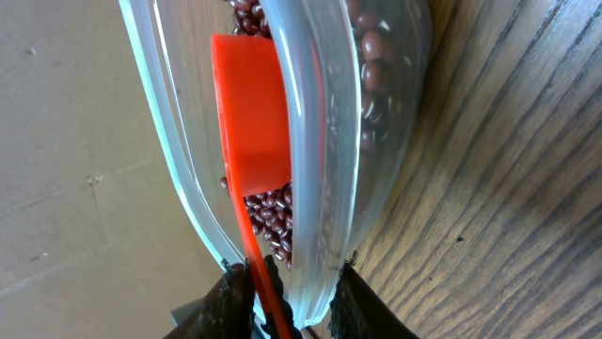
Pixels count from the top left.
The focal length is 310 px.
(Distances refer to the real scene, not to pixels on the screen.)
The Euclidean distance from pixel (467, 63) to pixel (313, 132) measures 7.1 cm.
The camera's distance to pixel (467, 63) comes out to 10.1 cm.
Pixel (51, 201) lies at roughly 44.6 cm from the camera.
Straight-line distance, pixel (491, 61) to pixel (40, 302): 70.1 cm.
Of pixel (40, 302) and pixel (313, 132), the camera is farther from pixel (40, 302).
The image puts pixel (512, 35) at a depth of 8.9 cm.
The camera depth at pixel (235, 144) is 10.4 cm.
